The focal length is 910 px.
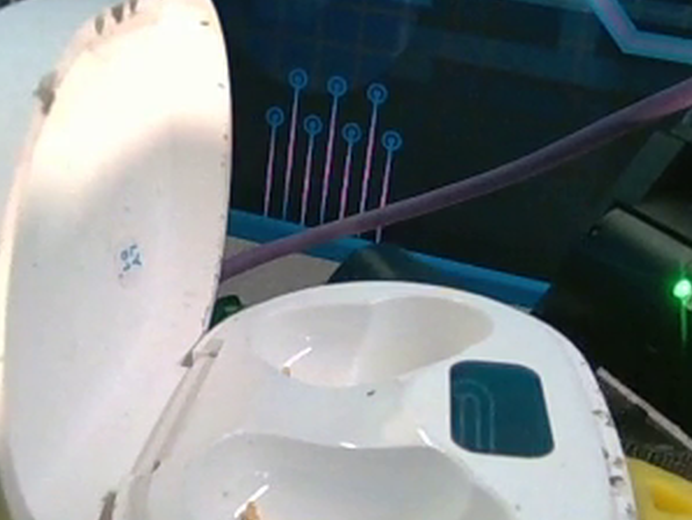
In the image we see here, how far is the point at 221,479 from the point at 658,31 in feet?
2.254

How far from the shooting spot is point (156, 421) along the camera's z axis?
7.9 cm

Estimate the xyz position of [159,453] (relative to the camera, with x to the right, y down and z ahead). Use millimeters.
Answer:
(-14, 15, 70)

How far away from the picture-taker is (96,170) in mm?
73

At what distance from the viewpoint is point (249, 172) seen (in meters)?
0.839

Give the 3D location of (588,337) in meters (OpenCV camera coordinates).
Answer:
(0.066, 0.021, 0.248)

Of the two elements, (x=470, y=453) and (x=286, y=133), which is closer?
(x=470, y=453)

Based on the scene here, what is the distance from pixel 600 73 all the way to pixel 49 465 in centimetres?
69.6

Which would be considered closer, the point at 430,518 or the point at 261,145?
the point at 430,518

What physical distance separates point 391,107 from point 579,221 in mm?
185

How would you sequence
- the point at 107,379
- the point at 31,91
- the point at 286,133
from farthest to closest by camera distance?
the point at 286,133 > the point at 107,379 > the point at 31,91

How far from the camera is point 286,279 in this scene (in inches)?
28.05

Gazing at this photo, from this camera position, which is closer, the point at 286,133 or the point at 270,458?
the point at 270,458

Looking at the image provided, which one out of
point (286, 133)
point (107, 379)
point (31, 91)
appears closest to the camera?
point (31, 91)

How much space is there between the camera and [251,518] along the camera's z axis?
64 mm

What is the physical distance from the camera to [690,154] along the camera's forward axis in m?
0.247

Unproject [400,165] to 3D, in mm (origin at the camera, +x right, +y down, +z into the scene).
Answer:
(48, -83, 788)

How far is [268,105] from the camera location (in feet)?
2.650

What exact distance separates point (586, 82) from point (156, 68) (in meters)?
0.675

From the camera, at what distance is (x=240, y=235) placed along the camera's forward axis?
0.798 metres

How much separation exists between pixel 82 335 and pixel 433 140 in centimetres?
71.3

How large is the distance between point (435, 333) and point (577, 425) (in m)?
0.021

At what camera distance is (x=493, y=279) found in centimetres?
78.0
